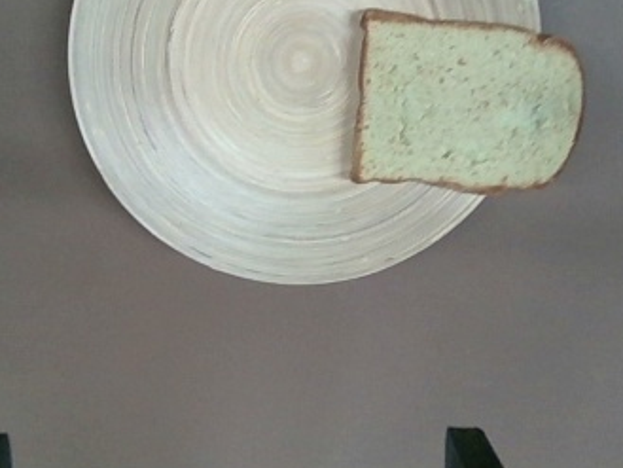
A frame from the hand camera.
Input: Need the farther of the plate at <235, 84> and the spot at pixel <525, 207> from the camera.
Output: The spot at pixel <525, 207>
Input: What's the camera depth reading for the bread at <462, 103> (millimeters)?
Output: Approximately 476 mm
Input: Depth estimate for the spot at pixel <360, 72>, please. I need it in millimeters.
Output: Approximately 483 mm
